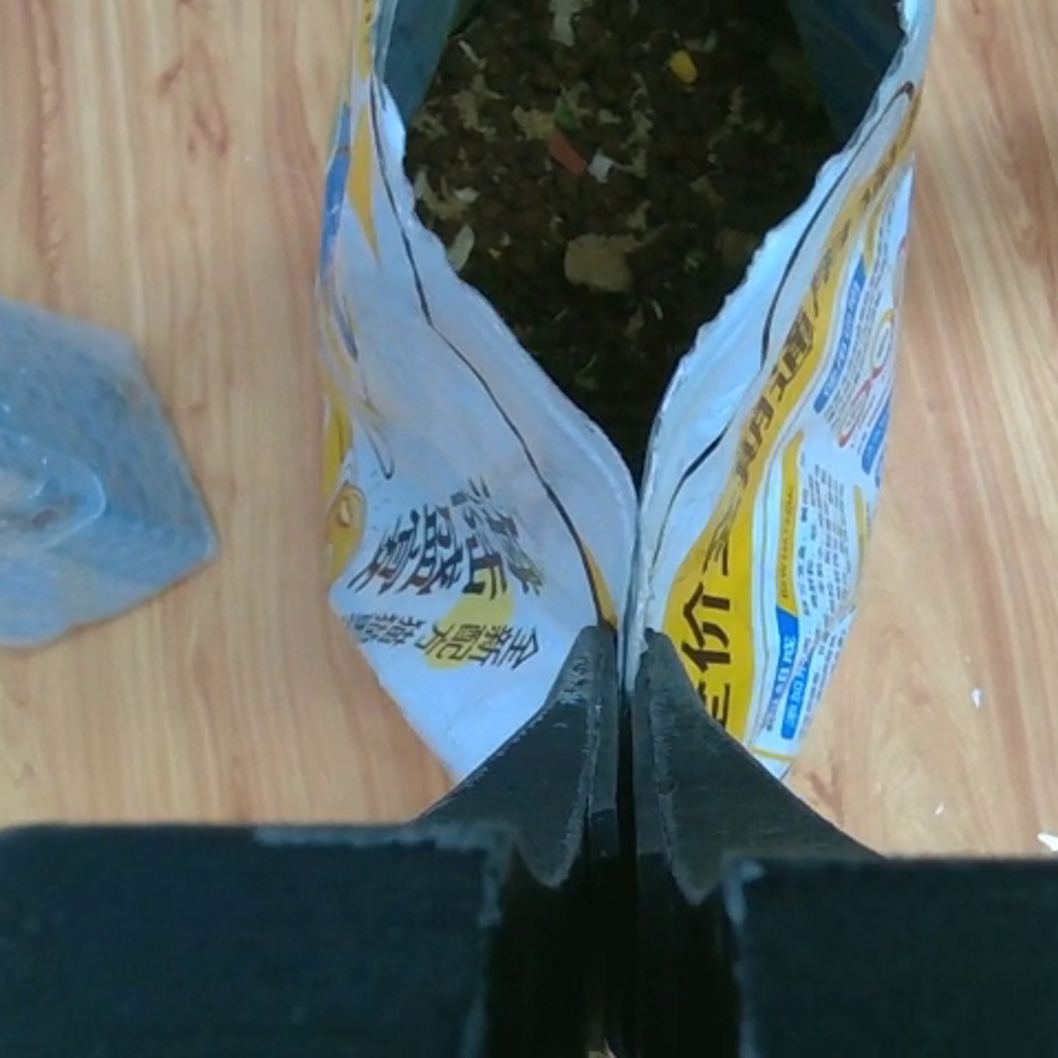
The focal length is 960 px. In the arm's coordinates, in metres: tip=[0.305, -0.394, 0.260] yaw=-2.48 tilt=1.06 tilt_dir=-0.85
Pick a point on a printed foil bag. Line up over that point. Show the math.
Printed foil bag: pixel (739, 538)
Spot straight below the gripper: (693, 678)
Gap right in the image ≈ 0.018 m
Gap up in the image ≈ 0.020 m
Image right, in the arm's axes = (cos(yaw), sin(yaw)) = (cos(-2.48), sin(-2.48)) = (-0.789, -0.614)
Image up, in the arm's axes = (-sin(yaw), cos(yaw)) = (0.614, -0.789)
Move = gap right · image right + gap up · image up = 0.018 · (-0.789, -0.614) + 0.020 · (0.614, -0.789) = (-0.002, -0.027) m
Target = tip + move = (0.305, -0.394) + (-0.002, -0.027) = (0.303, -0.421) m
Length of the move = √((-0.002)² + (-0.027)²) = 0.027 m
Already lined up (within 0.02 m)? 0.027 ≥ 0.02, so no
